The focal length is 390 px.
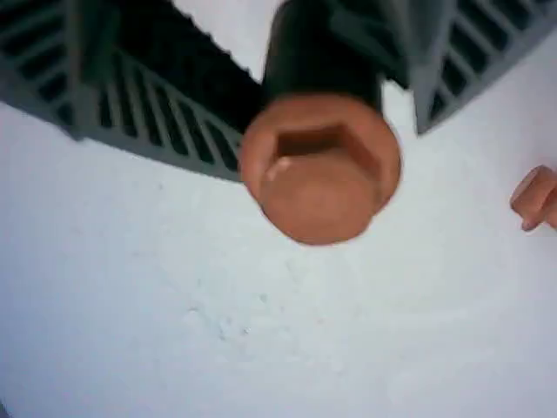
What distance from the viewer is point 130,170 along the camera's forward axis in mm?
260

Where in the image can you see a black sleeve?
(320, 52)

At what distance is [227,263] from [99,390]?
0.099 metres

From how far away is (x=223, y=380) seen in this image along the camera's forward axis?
0.760 ft

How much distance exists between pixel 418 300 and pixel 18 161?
0.889ft

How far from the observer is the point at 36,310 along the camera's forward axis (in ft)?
0.723

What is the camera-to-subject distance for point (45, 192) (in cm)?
24.4

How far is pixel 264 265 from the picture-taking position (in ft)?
0.854

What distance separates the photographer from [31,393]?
0.677 feet

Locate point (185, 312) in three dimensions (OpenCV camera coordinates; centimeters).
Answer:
(-5.6, 6.3, 24.0)

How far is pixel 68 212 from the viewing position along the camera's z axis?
0.243 m

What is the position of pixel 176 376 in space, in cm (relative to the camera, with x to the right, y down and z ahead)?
(-5.8, 9.6, 22.6)

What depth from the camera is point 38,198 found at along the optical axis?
24.1 centimetres

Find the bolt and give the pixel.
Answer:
[320,178]

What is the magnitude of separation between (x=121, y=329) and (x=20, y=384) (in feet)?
0.181

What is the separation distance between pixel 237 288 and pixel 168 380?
0.213 ft
